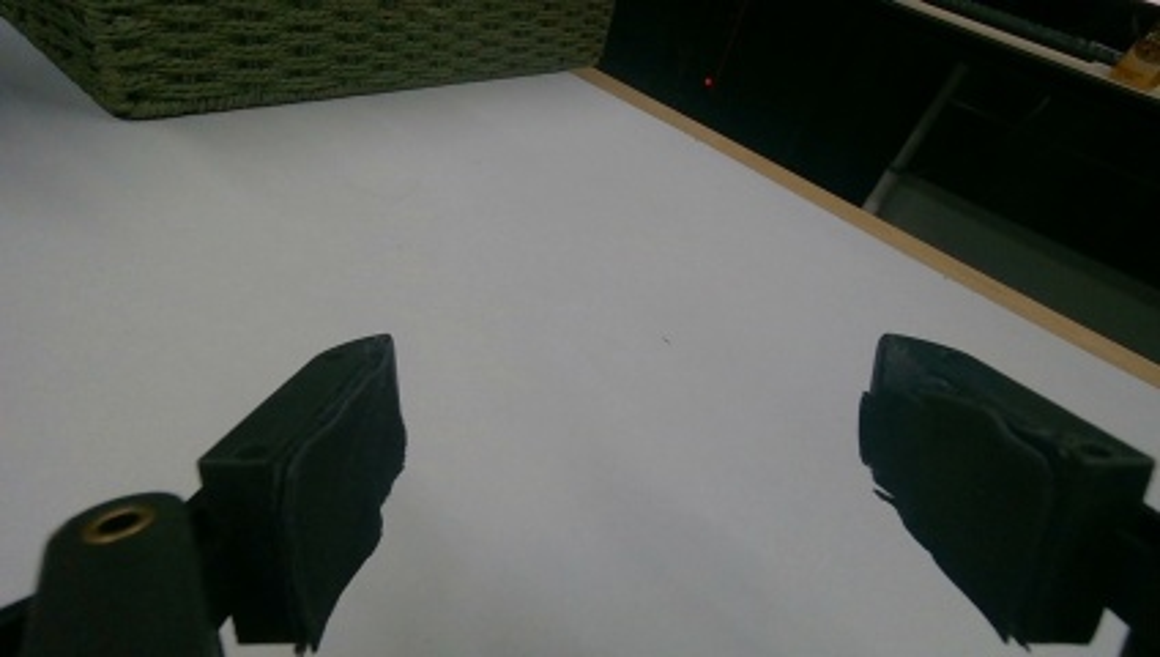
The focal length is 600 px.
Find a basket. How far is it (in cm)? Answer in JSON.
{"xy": [168, 58], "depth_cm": 27.4}
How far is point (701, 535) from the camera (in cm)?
18.6
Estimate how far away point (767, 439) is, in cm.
22.7
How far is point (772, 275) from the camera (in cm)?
32.7
